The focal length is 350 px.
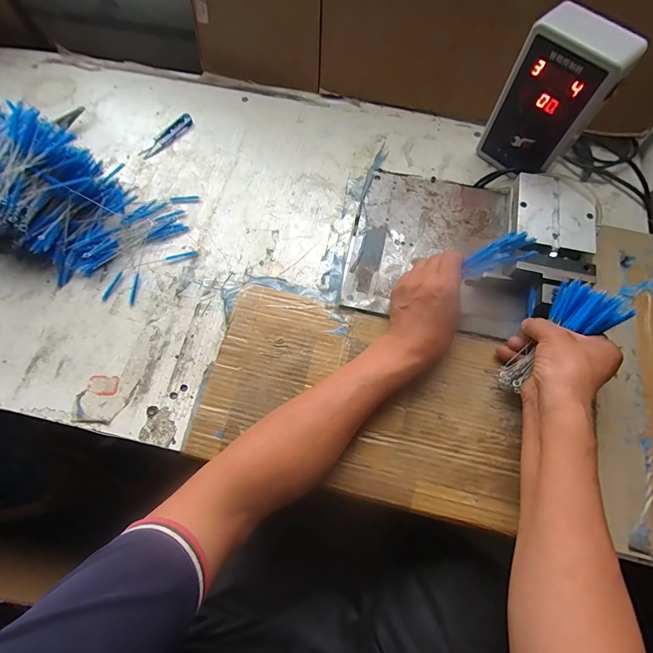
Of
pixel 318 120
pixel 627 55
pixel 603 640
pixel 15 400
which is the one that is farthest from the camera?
pixel 318 120

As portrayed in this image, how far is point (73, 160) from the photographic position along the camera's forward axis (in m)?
0.466

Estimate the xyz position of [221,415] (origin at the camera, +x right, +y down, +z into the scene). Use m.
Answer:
(-0.124, 0.105, 0.411)

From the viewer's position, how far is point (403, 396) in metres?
0.412

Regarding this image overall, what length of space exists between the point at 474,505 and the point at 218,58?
780mm

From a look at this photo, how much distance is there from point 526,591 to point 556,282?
317mm

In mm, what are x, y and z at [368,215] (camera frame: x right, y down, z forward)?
(60, -158, 499)

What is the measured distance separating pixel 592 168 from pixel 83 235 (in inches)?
29.55

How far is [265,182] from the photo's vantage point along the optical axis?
540mm

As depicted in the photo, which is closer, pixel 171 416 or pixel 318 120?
pixel 171 416

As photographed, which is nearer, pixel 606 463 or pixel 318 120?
pixel 606 463

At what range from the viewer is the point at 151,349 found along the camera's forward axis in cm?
44.3

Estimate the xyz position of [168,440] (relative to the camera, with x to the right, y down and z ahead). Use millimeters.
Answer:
(-183, 133, 405)

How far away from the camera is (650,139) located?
540 millimetres

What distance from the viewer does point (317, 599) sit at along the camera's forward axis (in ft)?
1.389

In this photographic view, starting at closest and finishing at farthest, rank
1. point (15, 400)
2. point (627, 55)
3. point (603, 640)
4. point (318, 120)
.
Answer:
point (603, 640) → point (627, 55) → point (15, 400) → point (318, 120)

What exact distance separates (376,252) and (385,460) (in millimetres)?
265

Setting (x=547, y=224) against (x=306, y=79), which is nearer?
(x=547, y=224)

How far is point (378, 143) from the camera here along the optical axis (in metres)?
0.565

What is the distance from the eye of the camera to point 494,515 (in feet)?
1.224

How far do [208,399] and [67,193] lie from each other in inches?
13.27

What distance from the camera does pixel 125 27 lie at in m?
0.710

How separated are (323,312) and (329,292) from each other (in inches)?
1.22
